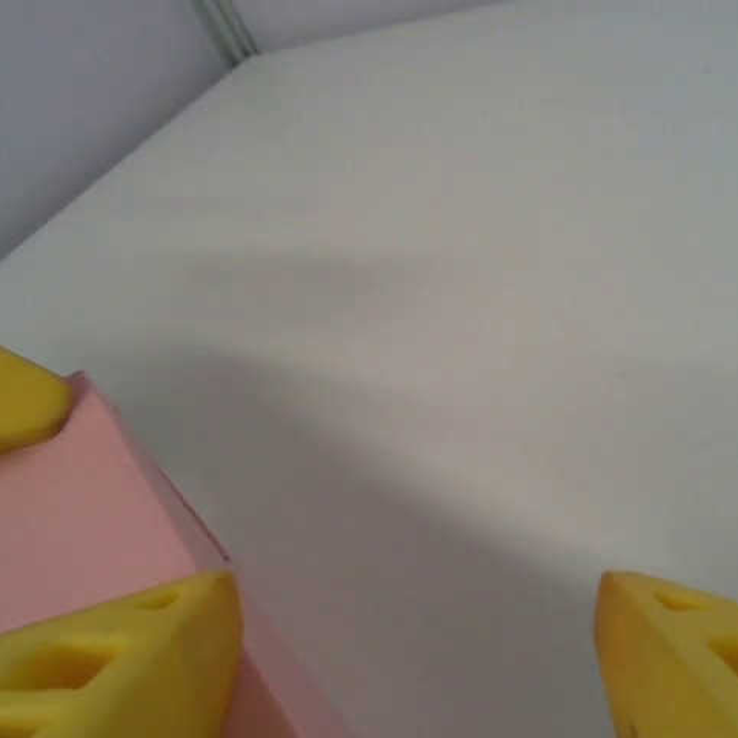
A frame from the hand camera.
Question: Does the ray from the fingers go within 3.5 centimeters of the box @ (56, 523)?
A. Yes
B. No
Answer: B

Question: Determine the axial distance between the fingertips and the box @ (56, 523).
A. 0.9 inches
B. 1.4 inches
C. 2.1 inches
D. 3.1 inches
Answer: B

